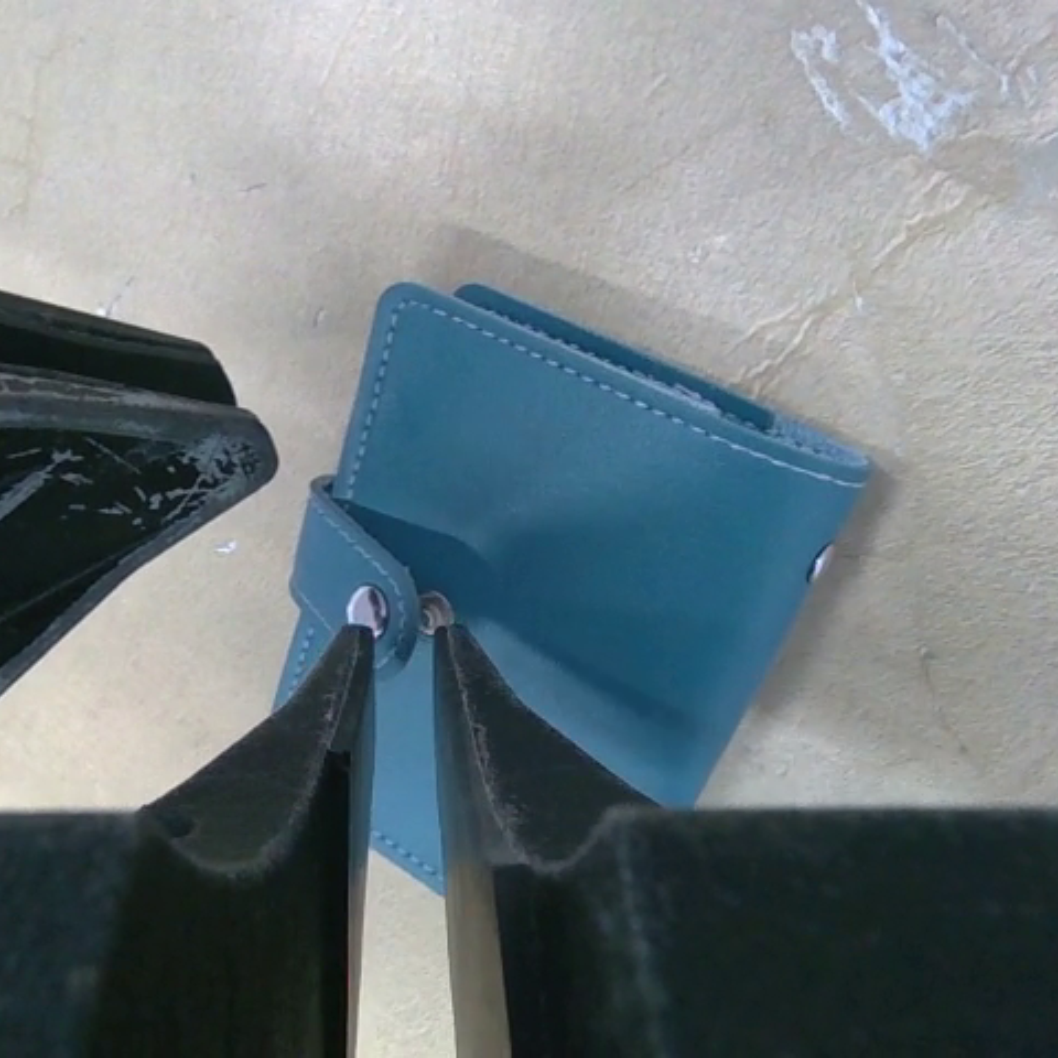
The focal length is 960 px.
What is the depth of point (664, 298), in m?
0.150
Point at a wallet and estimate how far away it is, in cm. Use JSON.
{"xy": [605, 508], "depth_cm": 14.7}
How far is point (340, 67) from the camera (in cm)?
17.1
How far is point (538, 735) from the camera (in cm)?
9.8
